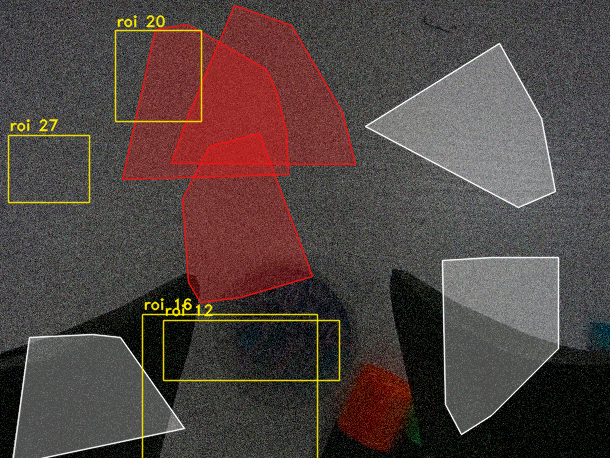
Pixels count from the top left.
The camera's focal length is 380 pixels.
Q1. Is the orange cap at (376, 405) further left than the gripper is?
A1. Nope

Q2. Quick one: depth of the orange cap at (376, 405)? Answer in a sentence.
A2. From the viewpoint of this photo, the orange cap at (376, 405) is 173 mm away.

